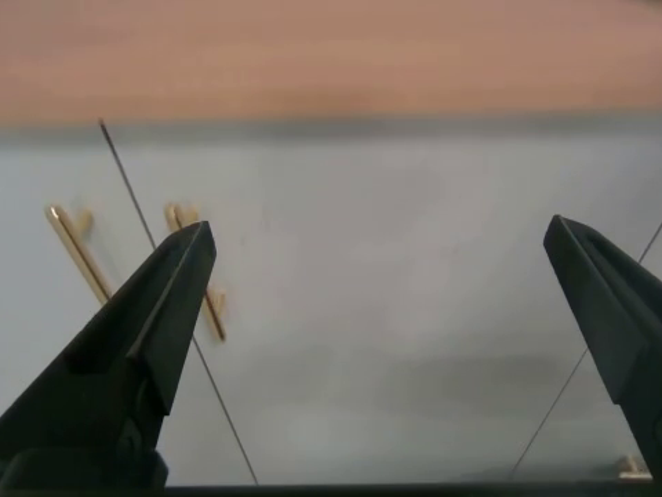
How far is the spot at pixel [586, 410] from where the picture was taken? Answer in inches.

20.8 inches

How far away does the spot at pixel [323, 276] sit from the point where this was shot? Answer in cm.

34.8 centimetres

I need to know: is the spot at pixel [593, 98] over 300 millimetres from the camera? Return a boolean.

false

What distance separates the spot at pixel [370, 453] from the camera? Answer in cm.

63.3 centimetres

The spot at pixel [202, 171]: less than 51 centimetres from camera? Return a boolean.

true

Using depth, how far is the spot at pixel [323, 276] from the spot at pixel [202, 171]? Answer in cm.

12.3 centimetres

